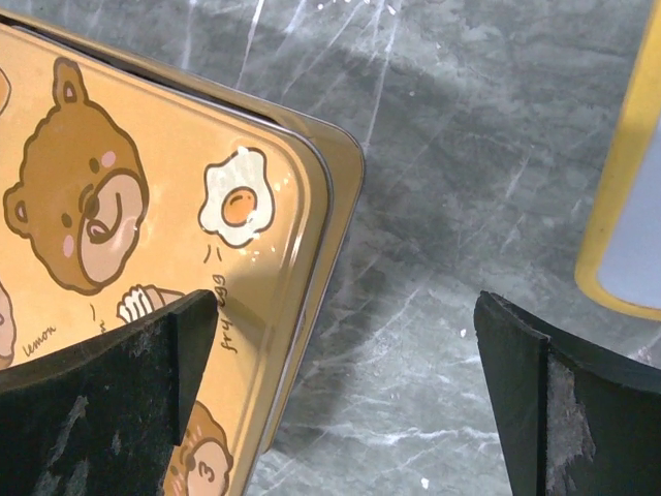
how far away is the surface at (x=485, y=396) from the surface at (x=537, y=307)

45 millimetres

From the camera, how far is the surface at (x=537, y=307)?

174 millimetres

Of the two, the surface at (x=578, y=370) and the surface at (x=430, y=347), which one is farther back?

The surface at (x=430, y=347)

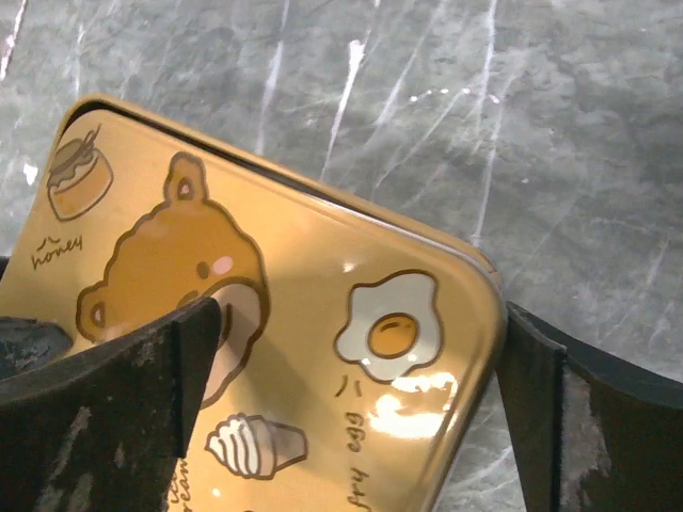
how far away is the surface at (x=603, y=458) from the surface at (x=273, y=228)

103 millimetres

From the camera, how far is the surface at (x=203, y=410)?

154 millimetres

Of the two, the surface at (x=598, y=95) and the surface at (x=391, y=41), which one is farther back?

The surface at (x=391, y=41)

